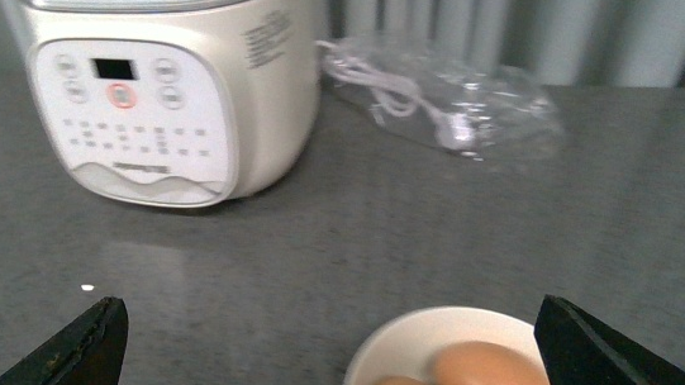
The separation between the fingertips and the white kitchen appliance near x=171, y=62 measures 25.3 cm.
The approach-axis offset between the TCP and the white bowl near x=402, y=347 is 10.6 cm.
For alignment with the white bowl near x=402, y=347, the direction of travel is right.
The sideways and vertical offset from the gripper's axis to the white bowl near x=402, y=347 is 5.2 cm to the right and 12.1 cm down.
